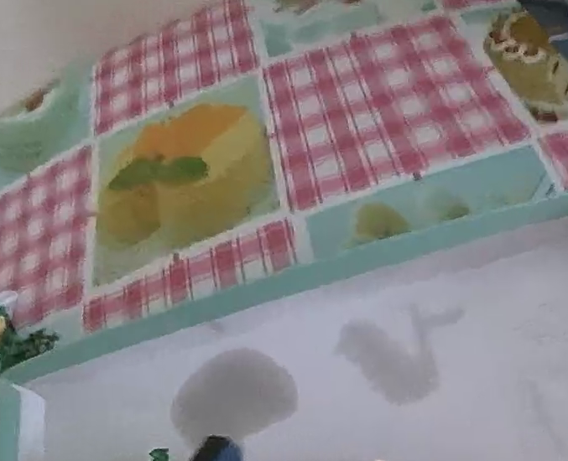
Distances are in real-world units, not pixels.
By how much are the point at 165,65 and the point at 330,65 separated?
0.123m

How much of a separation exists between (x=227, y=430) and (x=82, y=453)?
0.077m

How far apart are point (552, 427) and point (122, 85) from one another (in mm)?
340

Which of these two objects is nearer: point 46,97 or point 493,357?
point 493,357

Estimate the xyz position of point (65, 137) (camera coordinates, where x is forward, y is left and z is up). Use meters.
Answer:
(0.351, 0.162, 0.071)

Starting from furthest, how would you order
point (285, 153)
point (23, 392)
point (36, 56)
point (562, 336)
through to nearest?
point (36, 56) > point (285, 153) > point (23, 392) > point (562, 336)

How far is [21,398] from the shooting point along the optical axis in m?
0.223

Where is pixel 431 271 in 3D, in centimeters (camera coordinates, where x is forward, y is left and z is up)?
(19.7, -5.8, -1.6)

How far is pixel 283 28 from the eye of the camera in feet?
1.093

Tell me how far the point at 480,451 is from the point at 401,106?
181 mm

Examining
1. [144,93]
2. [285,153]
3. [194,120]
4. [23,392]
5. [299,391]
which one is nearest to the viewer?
[299,391]

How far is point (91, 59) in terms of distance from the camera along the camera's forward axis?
0.386m

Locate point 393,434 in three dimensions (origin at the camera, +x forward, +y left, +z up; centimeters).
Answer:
(17.2, -3.7, -7.3)

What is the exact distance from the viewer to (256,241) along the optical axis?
24.6 cm

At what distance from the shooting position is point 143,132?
32.4cm

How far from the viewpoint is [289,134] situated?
0.281 metres

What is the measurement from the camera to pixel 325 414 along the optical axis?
18.5 centimetres

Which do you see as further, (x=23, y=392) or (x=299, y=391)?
(x=23, y=392)

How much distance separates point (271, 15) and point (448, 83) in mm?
144

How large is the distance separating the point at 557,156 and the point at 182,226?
191 mm

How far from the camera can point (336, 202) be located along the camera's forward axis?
243 millimetres

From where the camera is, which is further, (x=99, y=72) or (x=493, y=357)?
(x=99, y=72)

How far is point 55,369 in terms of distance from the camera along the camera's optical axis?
8.72 inches
